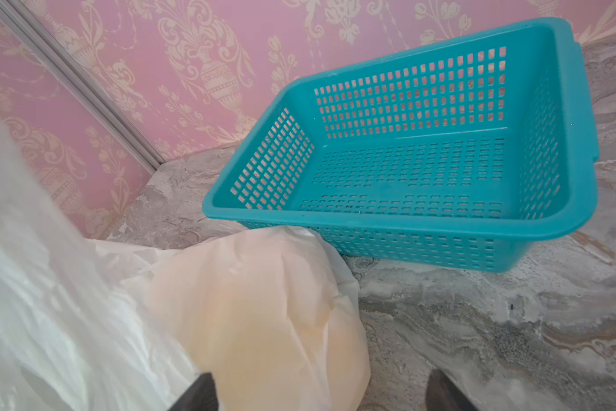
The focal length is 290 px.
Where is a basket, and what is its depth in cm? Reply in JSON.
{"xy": [428, 153], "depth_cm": 40.9}
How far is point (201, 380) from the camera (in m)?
0.088
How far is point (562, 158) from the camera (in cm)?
20.5
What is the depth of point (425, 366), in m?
0.250
